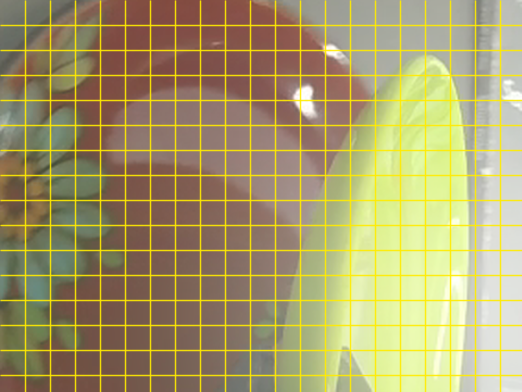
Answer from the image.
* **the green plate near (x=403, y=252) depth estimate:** 199 mm
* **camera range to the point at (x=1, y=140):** 155 mm
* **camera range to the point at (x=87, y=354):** 169 mm
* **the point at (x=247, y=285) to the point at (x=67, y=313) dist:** 57 mm
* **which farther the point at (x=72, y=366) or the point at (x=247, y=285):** the point at (x=247, y=285)
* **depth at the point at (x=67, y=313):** 167 mm
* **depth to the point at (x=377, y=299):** 187 mm
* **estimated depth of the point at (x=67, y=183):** 171 mm
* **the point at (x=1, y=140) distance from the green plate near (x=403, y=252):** 108 mm
